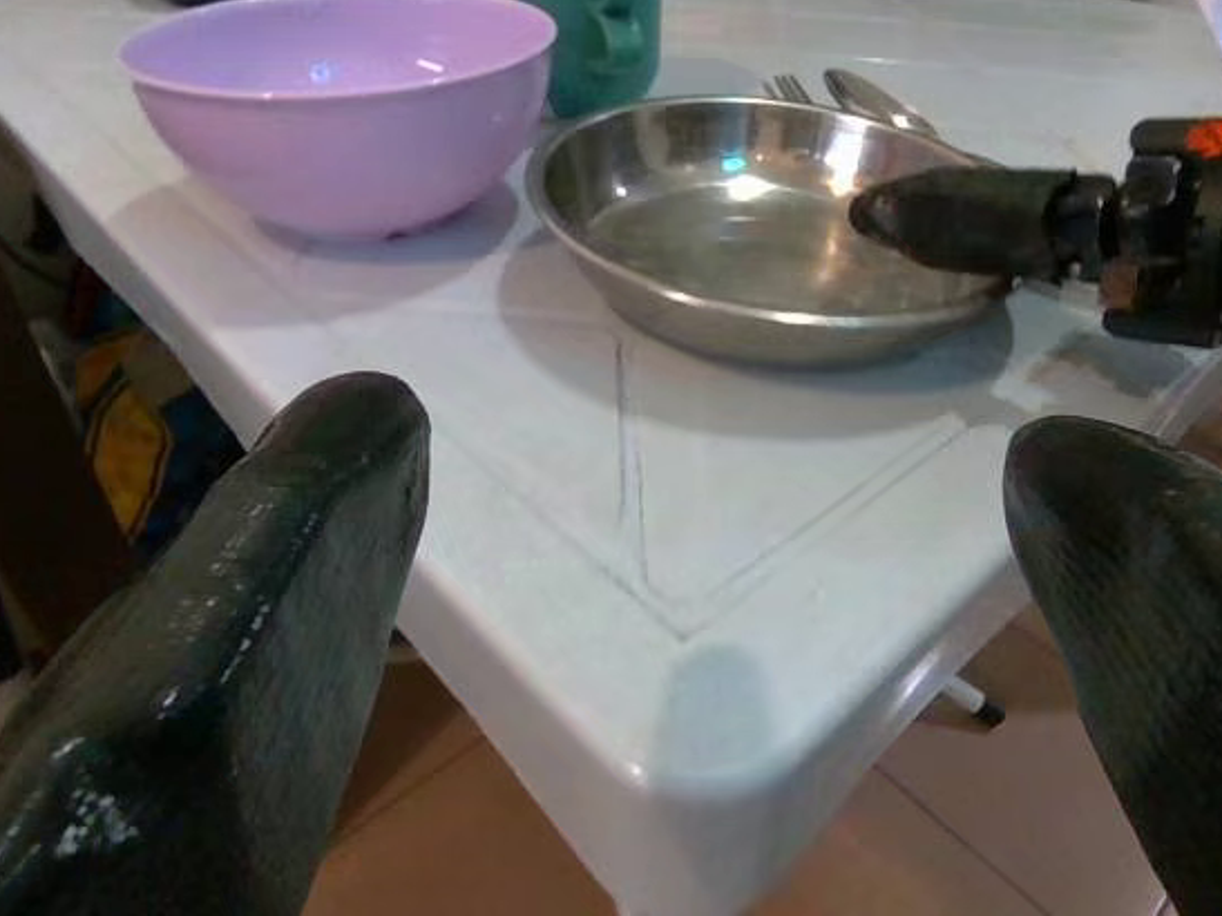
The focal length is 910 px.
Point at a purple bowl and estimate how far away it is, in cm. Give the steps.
Pixel: (347, 110)
Edge pixels: (146, 112), (539, 112)
Apparent span = 539 - 146 = 393 px
Actual span ≈ 12.1 cm
Distance = focal length · actual span / apparent span = 910 · 12.1 / 393 = 28.0 cm
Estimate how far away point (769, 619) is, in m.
0.19
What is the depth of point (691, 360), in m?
0.27
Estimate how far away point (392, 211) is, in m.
0.29
